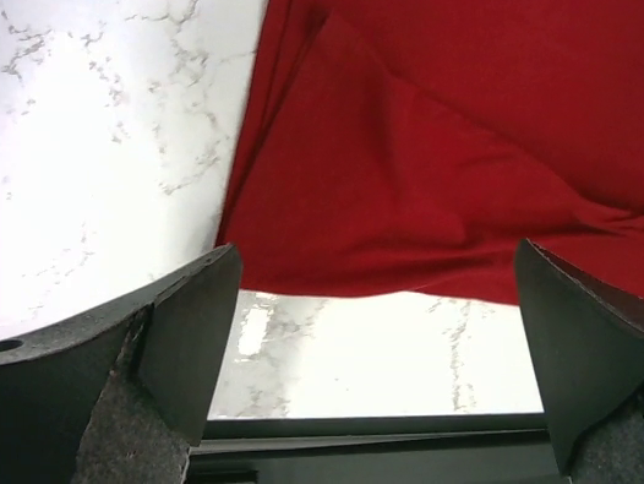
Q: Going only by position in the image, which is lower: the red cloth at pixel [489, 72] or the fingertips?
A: the fingertips
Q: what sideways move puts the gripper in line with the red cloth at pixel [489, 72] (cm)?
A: 8.1 cm right
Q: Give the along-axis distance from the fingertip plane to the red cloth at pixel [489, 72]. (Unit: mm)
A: ~208 mm
